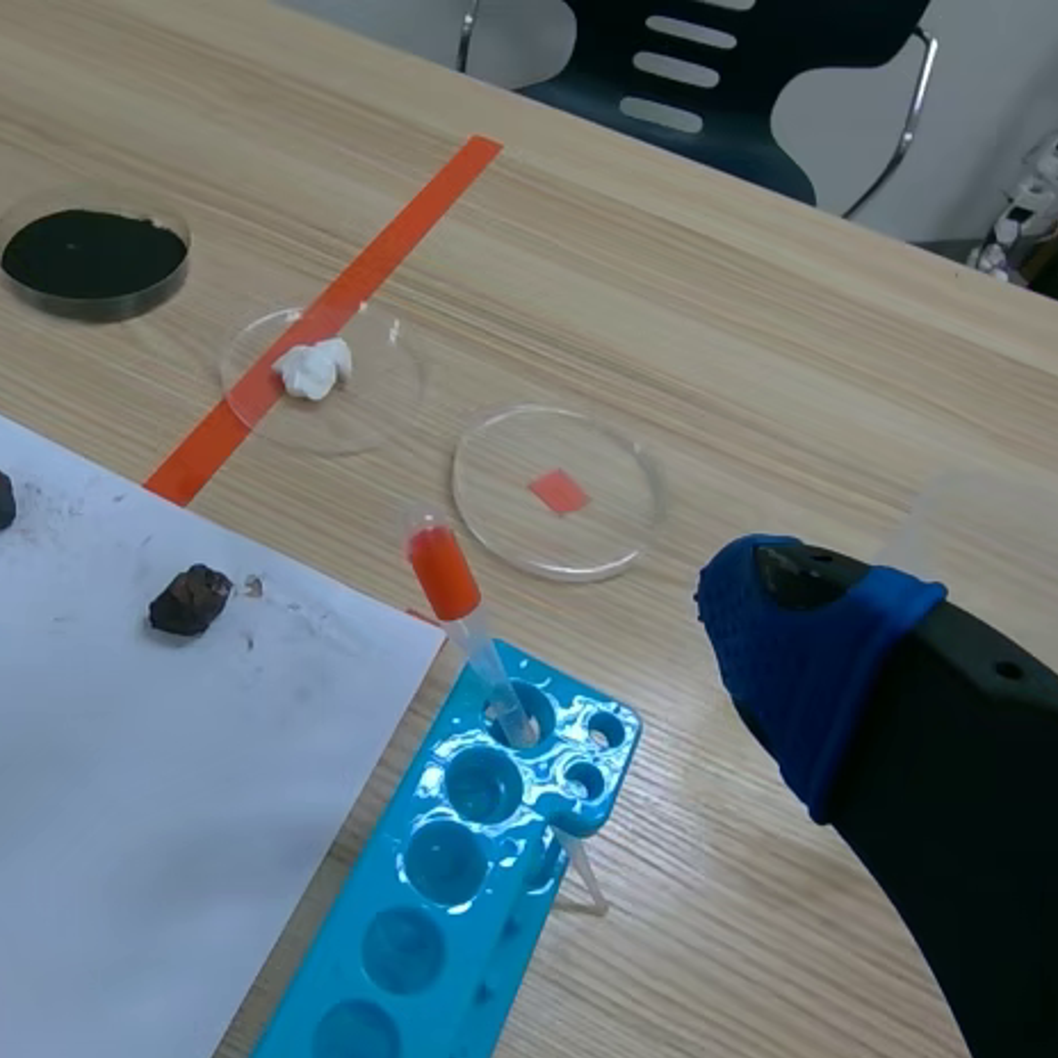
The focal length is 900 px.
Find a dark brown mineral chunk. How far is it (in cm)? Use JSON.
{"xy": [197, 593], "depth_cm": 30.5}
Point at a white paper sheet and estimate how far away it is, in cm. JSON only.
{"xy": [51, 910], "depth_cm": 25.8}
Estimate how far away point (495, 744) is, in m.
0.23
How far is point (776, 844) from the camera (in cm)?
30.0
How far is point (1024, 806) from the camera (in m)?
0.07
